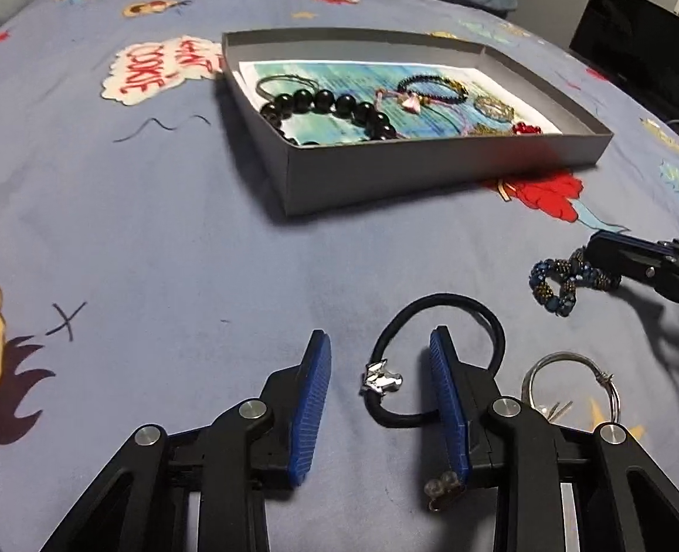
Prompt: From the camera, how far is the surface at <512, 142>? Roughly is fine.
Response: about 0.18 meters

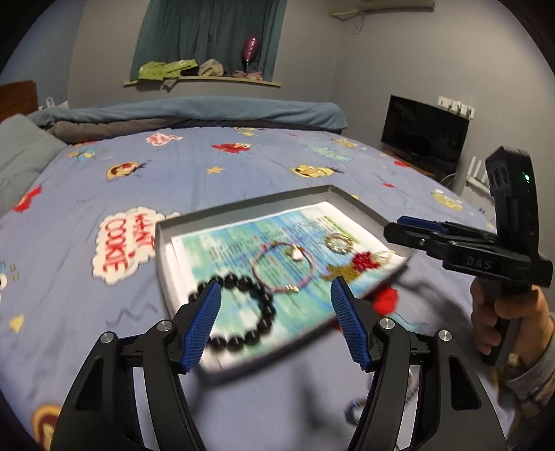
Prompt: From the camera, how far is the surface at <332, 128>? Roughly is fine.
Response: about 1.14 meters

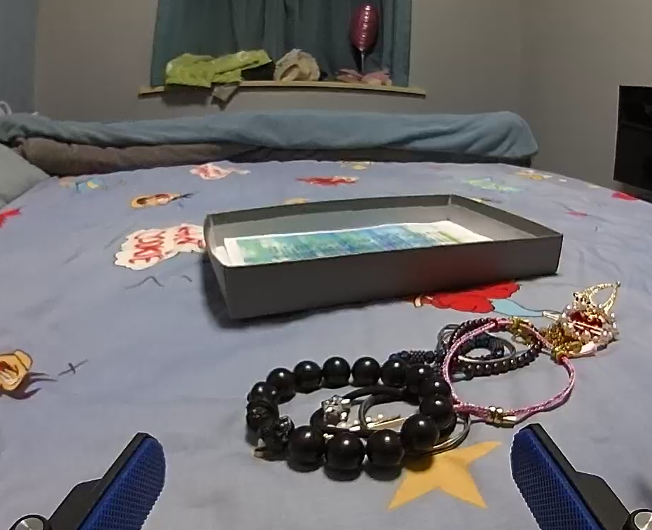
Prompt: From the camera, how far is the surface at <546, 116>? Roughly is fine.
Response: about 2.20 meters

